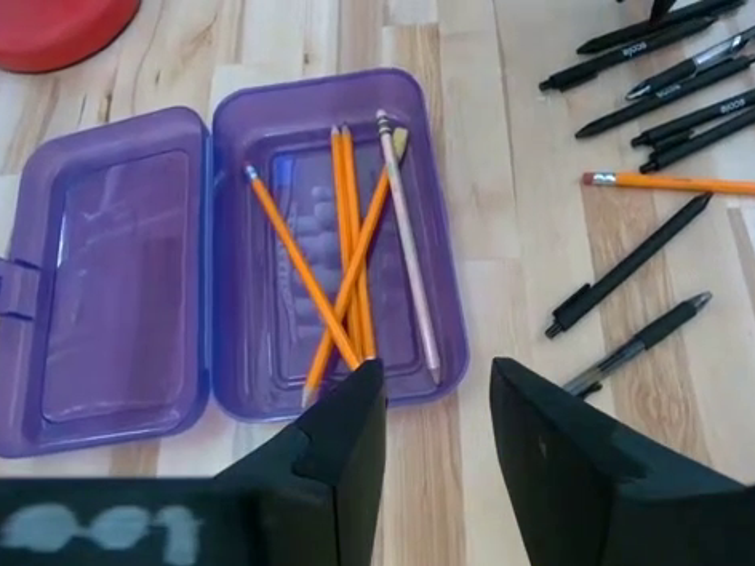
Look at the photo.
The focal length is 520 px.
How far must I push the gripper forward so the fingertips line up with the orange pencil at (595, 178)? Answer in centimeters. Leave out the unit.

24.8

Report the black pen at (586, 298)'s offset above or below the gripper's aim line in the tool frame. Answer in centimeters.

5.3 down

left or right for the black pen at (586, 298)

right

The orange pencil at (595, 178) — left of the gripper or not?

no

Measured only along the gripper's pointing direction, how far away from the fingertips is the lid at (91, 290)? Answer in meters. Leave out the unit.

0.223

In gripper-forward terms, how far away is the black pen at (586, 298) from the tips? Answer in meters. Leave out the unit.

0.194

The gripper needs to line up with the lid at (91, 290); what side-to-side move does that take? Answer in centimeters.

21.1 left

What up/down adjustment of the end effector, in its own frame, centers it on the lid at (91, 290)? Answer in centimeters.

5.9 down

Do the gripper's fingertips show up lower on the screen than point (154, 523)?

no

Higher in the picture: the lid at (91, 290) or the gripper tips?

the lid at (91, 290)

